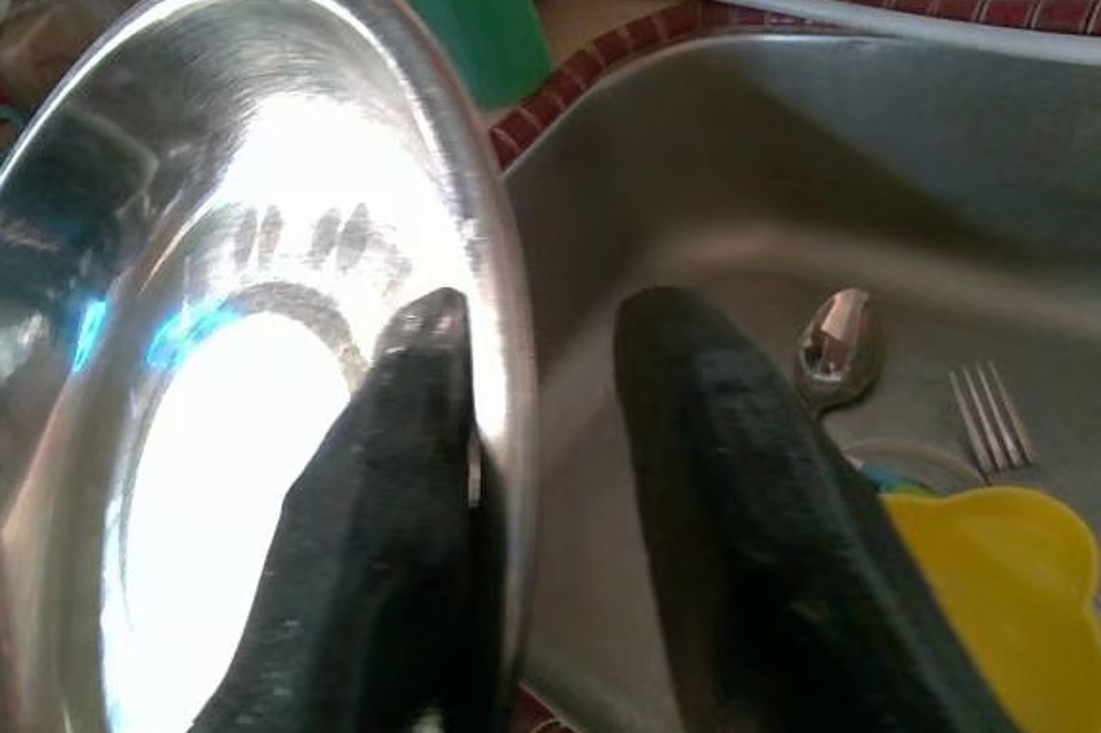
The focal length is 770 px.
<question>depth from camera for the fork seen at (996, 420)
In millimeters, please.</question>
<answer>Depth: 343 mm.</answer>
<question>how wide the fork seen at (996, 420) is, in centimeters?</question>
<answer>Just about 2.2 cm.</answer>
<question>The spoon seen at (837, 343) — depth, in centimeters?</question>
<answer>Looks like 38.8 cm.</answer>
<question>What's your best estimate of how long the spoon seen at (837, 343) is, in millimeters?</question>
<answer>That's around 59 mm.</answer>
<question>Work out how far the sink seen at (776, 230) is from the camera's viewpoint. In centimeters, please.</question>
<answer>About 43.2 cm.</answer>
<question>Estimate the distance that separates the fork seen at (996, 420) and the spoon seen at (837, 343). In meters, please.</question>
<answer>Roughly 0.074 m.</answer>
